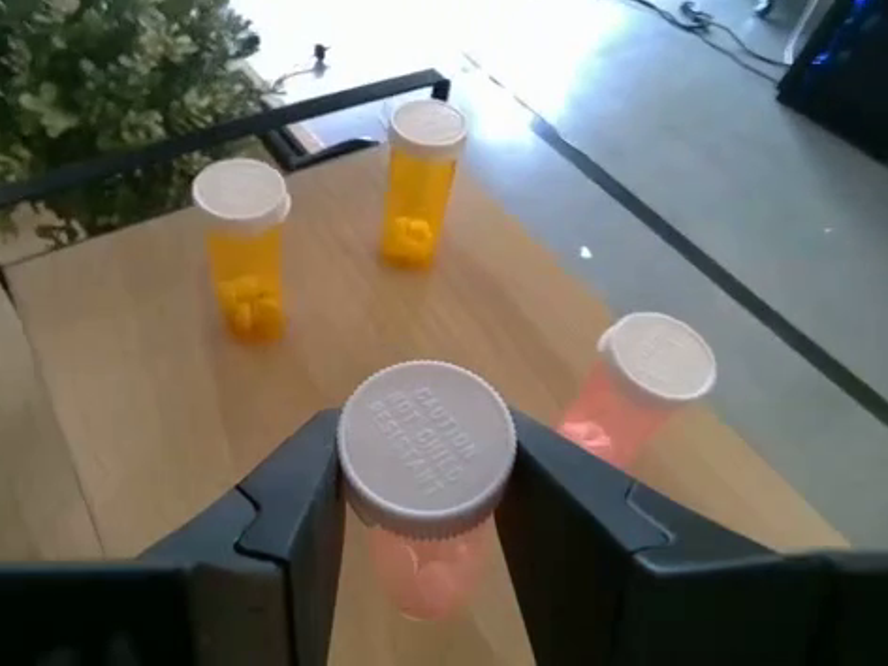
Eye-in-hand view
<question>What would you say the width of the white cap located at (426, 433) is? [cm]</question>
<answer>2.5 centimetres</answer>
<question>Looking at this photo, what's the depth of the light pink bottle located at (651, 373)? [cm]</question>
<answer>14.6 centimetres</answer>
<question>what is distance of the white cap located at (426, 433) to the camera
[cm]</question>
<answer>8.9 centimetres</answer>
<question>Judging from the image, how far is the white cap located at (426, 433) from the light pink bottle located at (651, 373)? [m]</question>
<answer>0.083 metres</answer>
